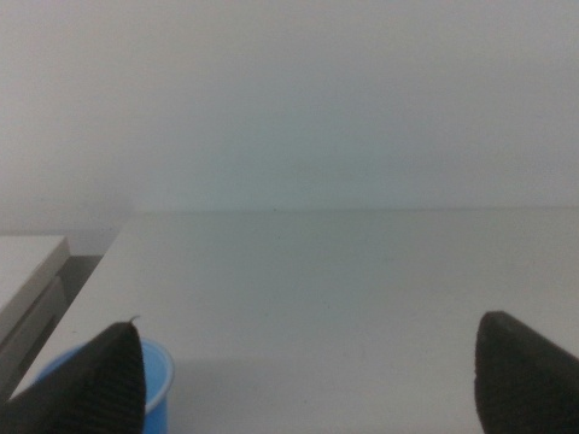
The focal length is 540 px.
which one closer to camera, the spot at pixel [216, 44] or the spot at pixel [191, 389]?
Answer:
the spot at pixel [191, 389]
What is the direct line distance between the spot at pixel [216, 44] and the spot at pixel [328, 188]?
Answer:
8.1 inches
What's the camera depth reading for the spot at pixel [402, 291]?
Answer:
19.4 inches
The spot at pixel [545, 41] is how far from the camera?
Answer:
22.3 inches
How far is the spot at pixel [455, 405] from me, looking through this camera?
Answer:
14.3 inches
